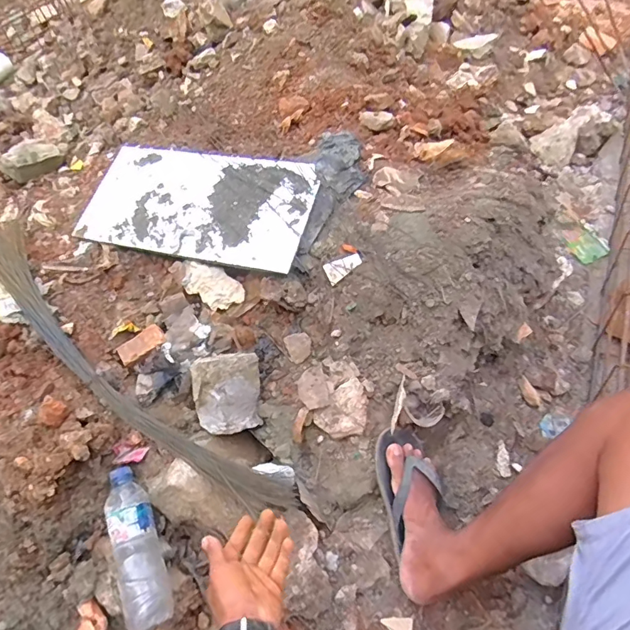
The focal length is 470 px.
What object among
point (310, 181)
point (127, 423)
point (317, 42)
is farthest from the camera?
point (317, 42)

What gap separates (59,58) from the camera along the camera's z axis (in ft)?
5.413

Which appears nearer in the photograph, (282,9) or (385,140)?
(385,140)

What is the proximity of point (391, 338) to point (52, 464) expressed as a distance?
0.585 metres

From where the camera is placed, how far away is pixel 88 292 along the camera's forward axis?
931 millimetres

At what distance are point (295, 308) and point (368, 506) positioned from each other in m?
0.383

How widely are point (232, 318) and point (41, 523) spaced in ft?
1.483

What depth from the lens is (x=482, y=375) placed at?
3.167ft

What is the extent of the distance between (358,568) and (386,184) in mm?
705

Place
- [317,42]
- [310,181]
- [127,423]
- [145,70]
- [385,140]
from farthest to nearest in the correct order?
[145,70] → [317,42] → [385,140] → [310,181] → [127,423]

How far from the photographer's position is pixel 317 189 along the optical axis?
903 mm

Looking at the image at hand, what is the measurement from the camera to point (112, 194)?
1.032 meters

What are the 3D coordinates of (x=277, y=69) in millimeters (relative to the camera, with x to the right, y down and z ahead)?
(-95, -613, 1163)

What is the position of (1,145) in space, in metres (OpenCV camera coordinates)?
(-0.982, -0.530, 1.461)

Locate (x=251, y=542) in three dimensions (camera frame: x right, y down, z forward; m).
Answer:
(-0.083, 0.300, 0.615)

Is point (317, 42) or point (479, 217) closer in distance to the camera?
point (479, 217)

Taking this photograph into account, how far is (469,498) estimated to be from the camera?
34.79 inches

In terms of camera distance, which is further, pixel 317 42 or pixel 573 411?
pixel 317 42

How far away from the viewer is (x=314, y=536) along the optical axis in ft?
2.599

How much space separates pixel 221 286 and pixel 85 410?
0.325m

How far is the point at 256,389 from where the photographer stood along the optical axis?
81.5 cm

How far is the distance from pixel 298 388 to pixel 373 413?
0.466 feet

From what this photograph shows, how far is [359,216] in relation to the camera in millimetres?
870
